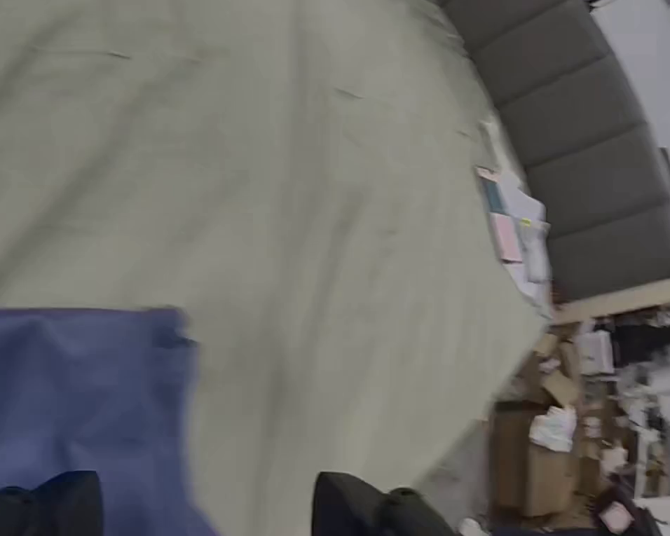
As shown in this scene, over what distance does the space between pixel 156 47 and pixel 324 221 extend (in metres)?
0.177

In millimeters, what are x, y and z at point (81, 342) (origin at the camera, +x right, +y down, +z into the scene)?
(-109, 32, 146)

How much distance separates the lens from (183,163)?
0.222m

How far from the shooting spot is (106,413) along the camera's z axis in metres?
0.147

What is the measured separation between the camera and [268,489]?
8.29 inches

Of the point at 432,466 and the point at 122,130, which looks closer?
the point at 122,130

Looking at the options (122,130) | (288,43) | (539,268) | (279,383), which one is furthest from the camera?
(539,268)

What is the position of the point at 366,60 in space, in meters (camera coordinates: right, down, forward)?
(0.053, -0.254, 0.461)

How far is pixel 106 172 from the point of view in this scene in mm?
183

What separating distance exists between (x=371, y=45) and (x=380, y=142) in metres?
0.182

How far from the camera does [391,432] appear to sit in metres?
0.312

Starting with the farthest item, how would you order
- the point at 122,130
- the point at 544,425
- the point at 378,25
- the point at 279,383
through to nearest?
the point at 544,425 > the point at 378,25 > the point at 279,383 > the point at 122,130

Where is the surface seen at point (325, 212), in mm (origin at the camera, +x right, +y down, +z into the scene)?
(-6, -43, 309)

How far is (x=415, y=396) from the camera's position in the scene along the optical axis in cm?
34.8

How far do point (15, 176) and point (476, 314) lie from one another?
49.1 centimetres

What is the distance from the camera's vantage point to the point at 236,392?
0.210 metres

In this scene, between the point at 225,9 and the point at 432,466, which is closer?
the point at 225,9

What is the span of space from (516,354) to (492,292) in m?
0.123

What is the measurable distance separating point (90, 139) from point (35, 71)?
57mm

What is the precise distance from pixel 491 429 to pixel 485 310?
4.687 ft

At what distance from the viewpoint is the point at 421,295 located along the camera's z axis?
39.3 centimetres

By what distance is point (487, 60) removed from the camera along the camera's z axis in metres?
0.891
